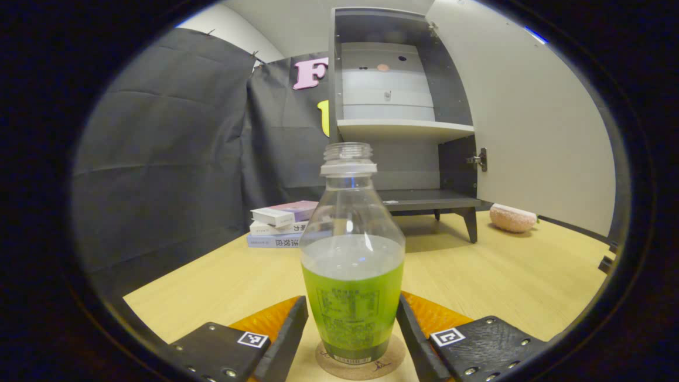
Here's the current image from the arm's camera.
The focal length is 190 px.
What's the z-distance of the surface at (325, 282) from the camera? Answer in centimetres. Number only.
9.5
Give the depth of the bottle at (352, 266) relative to the camera. Answer in centimetres. Number only.
9.4
Between the surface at (266, 225) and the surface at (205, 161), how much farther out is the latter? Answer in centimetres. Number only.
28.6
How much distance separates the camera from the surface at (375, 123)? Answer in centimetres. Number only.
37.9
So how far away from us is the surface at (239, 87) in this picture? Answer in centimetres. Number only.
103.1
